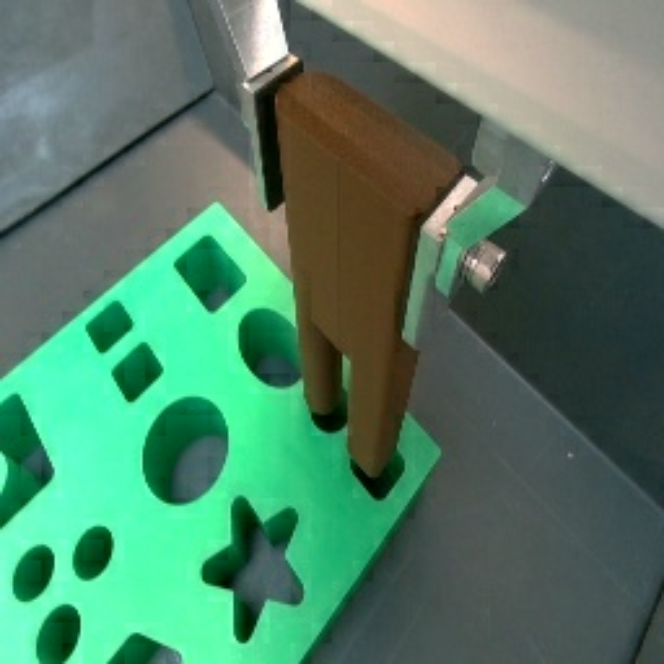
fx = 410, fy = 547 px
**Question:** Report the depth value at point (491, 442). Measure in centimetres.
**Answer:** 30.4 centimetres.

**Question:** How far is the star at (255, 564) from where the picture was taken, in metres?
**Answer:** 0.267 metres.

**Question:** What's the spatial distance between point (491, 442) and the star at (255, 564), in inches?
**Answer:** 7.2 inches.

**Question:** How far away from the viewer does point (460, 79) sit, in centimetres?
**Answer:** 7.6 centimetres.

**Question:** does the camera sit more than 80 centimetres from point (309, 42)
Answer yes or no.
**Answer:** No.

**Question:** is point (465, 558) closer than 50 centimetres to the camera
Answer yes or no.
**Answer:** Yes.

